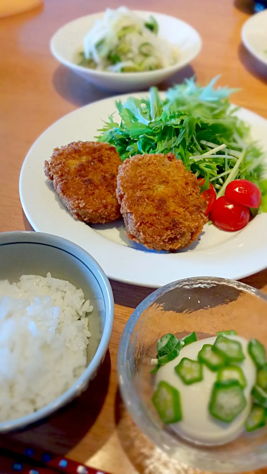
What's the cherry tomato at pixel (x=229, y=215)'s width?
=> 3.0 centimetres
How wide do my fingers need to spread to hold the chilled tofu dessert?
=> 6.2 centimetres
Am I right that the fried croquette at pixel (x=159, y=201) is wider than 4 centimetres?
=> yes
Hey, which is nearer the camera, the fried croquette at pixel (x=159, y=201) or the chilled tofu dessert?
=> the chilled tofu dessert
